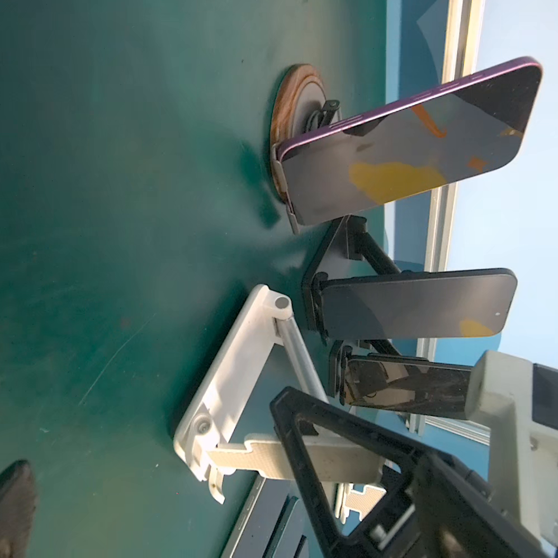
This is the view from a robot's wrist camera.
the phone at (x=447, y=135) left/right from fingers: Right by 12.4 centimetres.
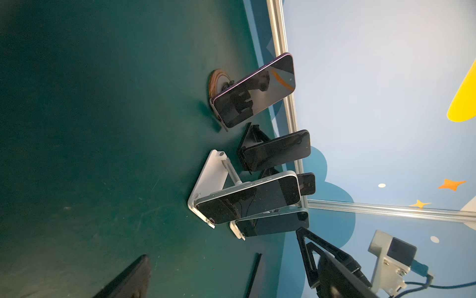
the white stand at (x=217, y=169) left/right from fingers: Left by 3.1 centimetres.
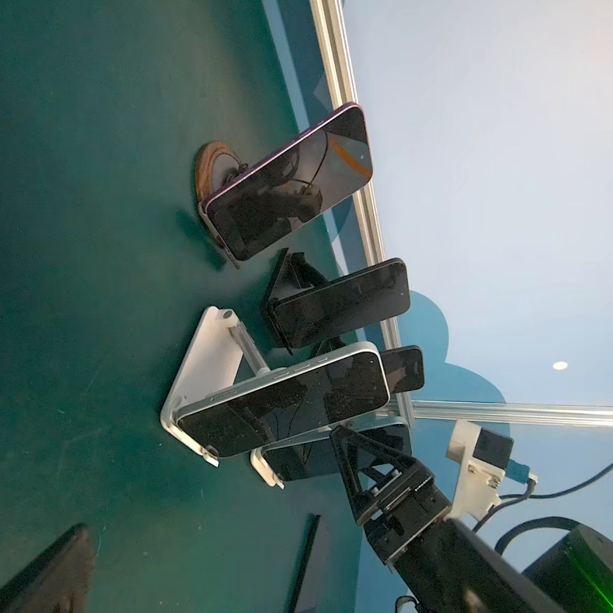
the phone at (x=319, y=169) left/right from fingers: Right by 4.2 centimetres.
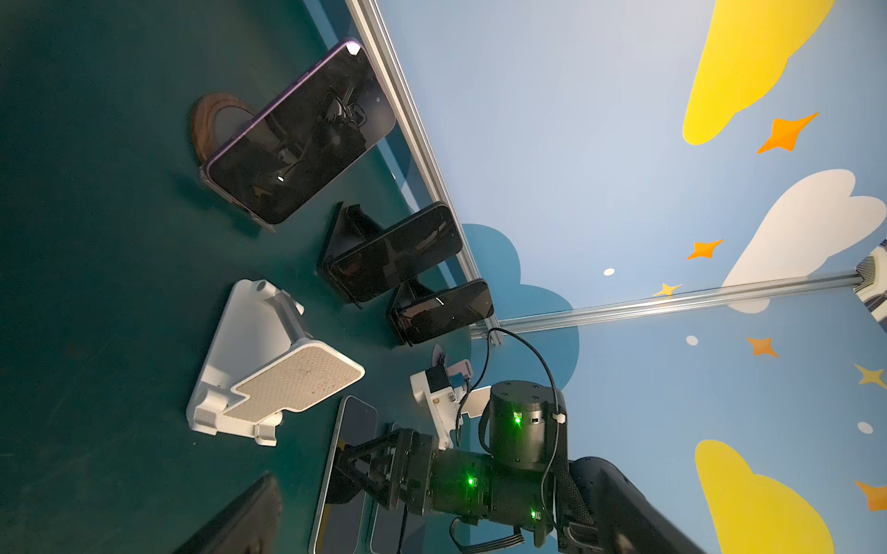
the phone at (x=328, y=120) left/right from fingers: Left by 8.2 centimetres.
